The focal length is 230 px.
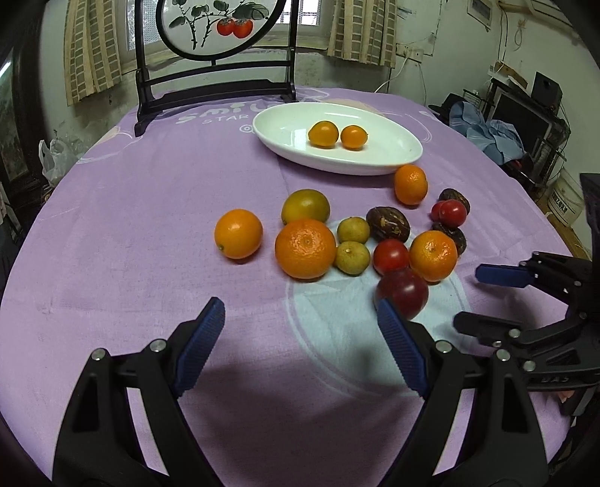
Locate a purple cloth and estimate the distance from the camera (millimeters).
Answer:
[150, 187], 230 millimeters

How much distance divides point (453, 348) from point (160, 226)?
0.776 ft

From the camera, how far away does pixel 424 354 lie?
0.068 metres

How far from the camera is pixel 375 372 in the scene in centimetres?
12.3

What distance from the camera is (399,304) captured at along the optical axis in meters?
0.131

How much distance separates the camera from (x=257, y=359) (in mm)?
127

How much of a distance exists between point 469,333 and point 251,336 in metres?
0.149

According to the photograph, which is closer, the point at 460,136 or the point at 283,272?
the point at 283,272

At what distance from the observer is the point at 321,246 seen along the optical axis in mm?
158

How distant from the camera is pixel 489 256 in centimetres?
19.6

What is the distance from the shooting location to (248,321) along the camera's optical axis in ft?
0.473

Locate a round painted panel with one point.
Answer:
[219,25]

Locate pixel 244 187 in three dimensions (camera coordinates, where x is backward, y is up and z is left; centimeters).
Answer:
(-23.9, 5.4, 5.9)

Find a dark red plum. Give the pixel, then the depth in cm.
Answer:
(403,292), 13.2 cm

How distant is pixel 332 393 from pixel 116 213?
268mm

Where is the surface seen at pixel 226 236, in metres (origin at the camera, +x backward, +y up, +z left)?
(-0.160, 0.001, 0.052)

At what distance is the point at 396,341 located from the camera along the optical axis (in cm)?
8.6

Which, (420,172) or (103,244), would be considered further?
(420,172)

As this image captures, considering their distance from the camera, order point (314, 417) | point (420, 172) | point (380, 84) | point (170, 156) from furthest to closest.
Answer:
point (380, 84) → point (170, 156) → point (420, 172) → point (314, 417)

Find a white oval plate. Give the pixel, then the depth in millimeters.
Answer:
[394, 150], 326 millimeters

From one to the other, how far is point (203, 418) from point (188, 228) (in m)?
0.158
